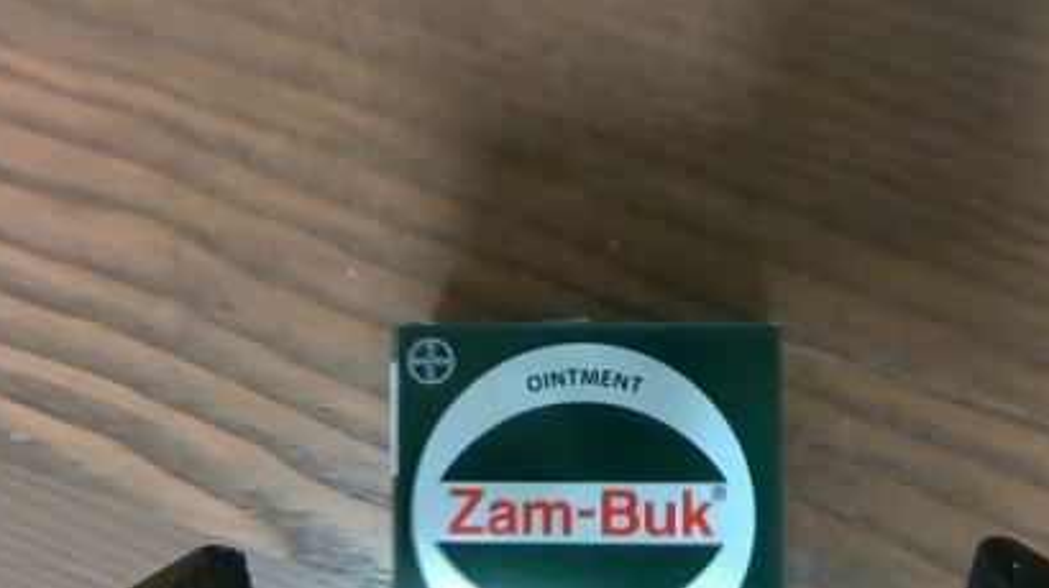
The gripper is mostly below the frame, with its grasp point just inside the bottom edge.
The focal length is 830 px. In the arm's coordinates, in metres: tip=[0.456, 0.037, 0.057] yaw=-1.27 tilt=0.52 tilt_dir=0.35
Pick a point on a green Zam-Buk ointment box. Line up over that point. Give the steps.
Green Zam-Buk ointment box: at (589, 520)
Where the gripper would land: (591, 520)
Error right in the picture ≈ -0.001 m
Error up in the picture ≈ 0.000 m
Picture right, in the arm's axes = (cos(yaw), sin(yaw)) = (cos(-1.27), sin(-1.27)) = (0.296, -0.955)
Picture up, in the arm's axes = (-sin(yaw), cos(yaw)) = (0.955, 0.296)
Move = error right * picture right + error up * picture up = -0.001 * (0.296, -0.955) + 0.000 * (0.955, 0.296) = (0.000, 0.001) m
New position = tip + move = (0.456, 0.037) + (0.000, 0.001) = (0.456, 0.038) m
Length of the move = sqrt(0.000^2 + 0.001^2) = 0.001 m
Already lined up (within 0.02 m)? 0.001 < 0.02, so yes
